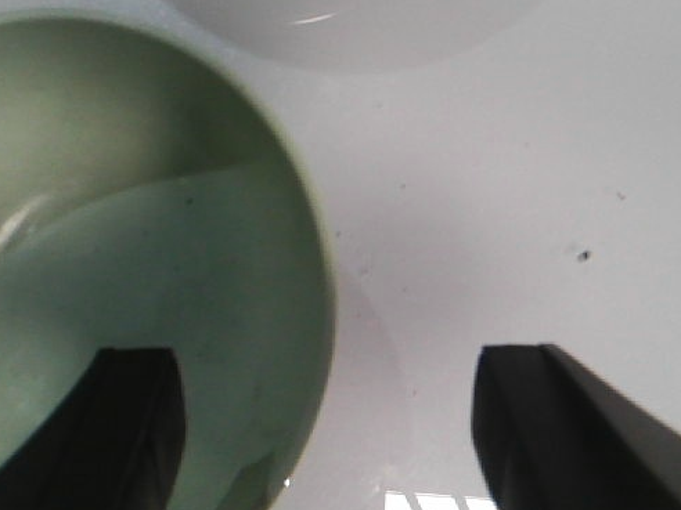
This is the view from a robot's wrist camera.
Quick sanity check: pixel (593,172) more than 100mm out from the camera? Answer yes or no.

yes

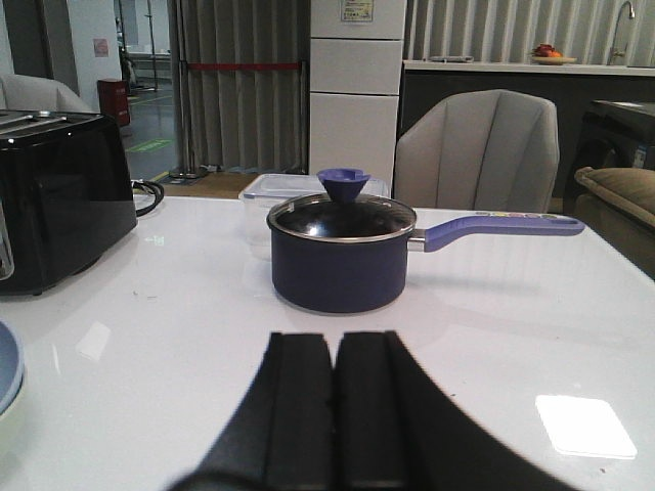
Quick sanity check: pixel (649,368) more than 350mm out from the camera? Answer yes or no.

yes

